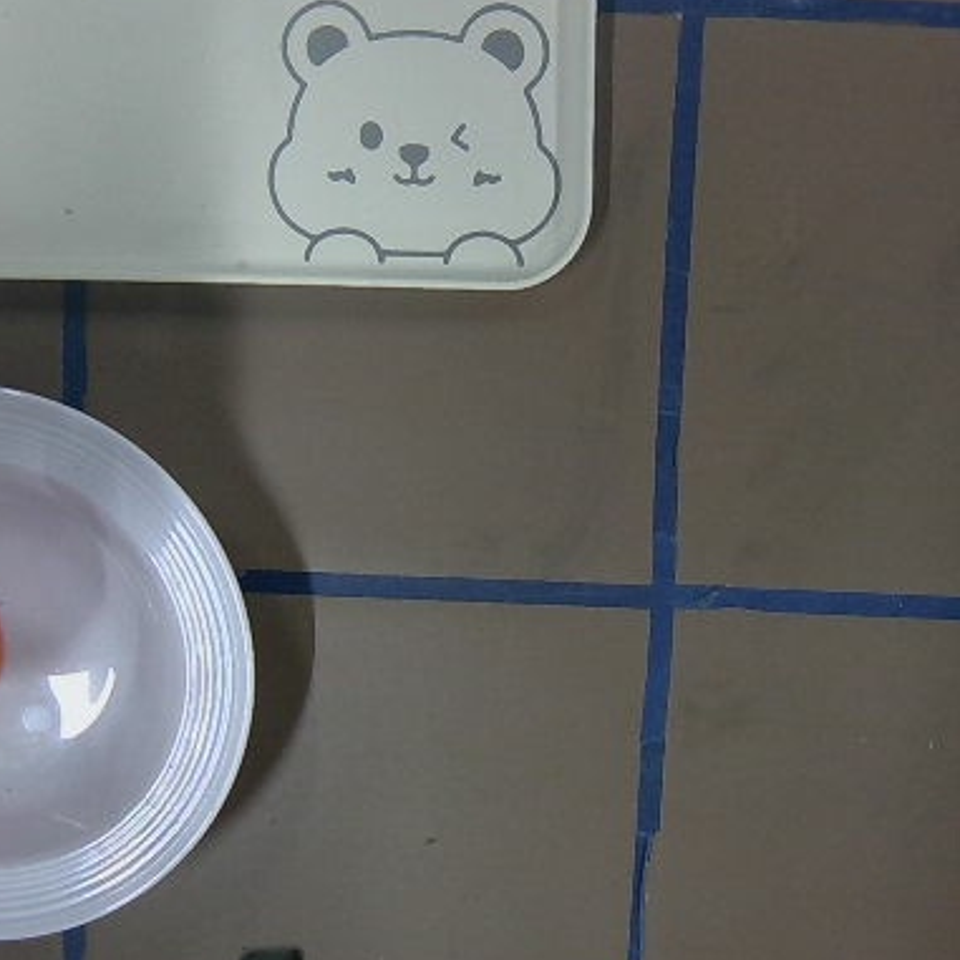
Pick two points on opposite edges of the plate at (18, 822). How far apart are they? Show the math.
Actual size ≈ 22.1 cm
Edge pixels: (6, 391), (6, 938)
Size in the image = 938 - 391 = 547 px
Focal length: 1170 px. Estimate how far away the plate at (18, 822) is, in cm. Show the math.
Distance from the camera = focal length · actual size / size in the image = 1170 · 22.1 / 547 = 47.3 cm
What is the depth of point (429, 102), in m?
0.47
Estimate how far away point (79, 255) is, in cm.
47.0
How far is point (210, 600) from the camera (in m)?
0.46
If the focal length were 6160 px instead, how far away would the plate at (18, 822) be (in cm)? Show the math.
Distance from the camera = focal length · actual size / size in the image = 6160 · 22.1 / 547 = 248.9 cm
